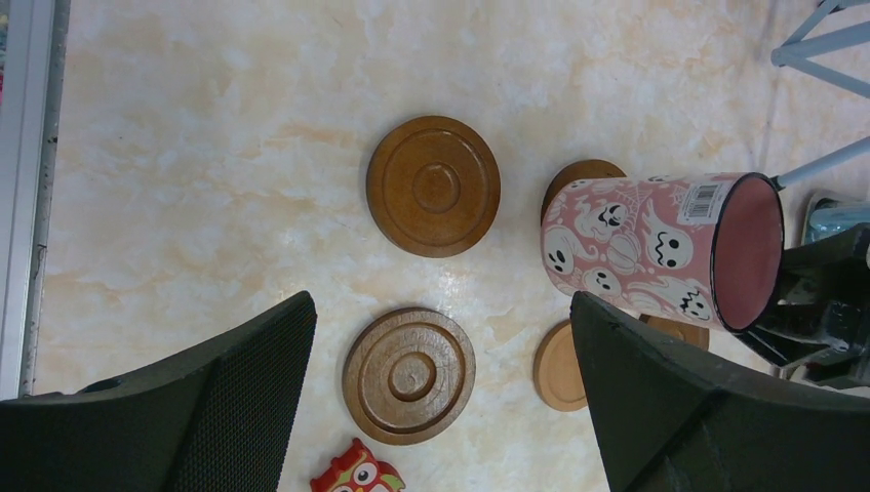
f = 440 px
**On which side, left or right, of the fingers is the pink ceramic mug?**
Should be right.

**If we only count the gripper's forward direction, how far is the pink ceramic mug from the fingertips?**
6.8 centimeters more.

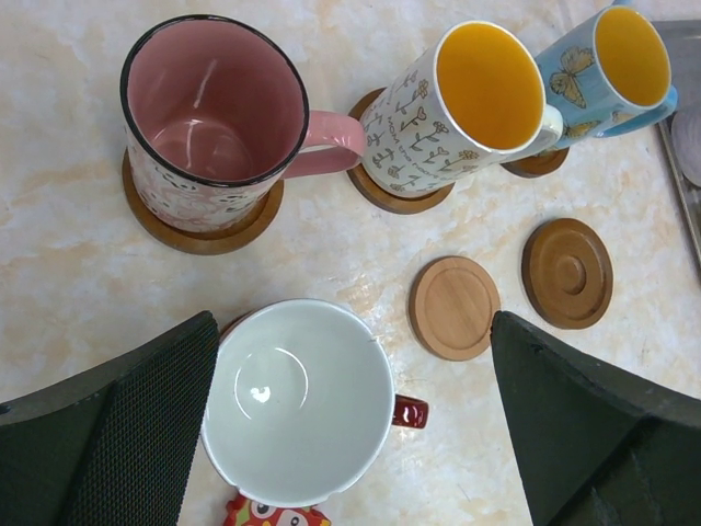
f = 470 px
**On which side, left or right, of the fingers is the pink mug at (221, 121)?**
Should be left.

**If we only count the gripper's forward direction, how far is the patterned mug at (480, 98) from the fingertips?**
22.1 centimeters more.

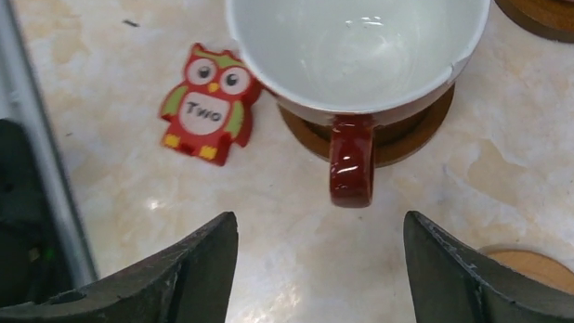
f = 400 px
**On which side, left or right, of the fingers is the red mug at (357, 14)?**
Should be right.

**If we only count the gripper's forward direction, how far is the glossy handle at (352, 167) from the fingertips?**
2.1 centimeters more.

